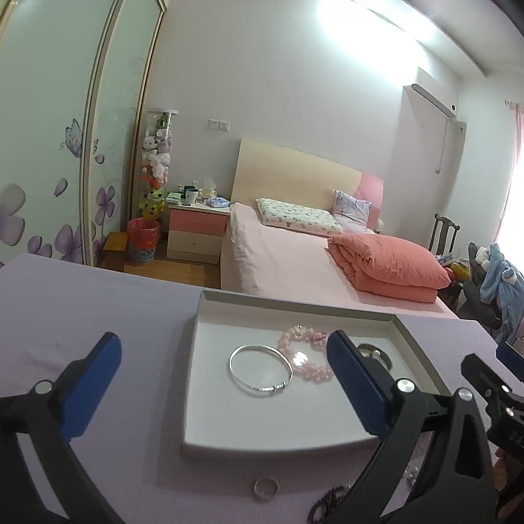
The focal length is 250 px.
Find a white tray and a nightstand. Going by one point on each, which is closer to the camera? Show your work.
White tray: pixel (226, 419), depth: about 19.7 cm
Nightstand: pixel (197, 226), depth: about 188.7 cm
Compare the depths: 19.7 < 188.7
Answer: white tray
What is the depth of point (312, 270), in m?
1.246
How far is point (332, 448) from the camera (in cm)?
14.9
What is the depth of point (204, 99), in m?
1.745
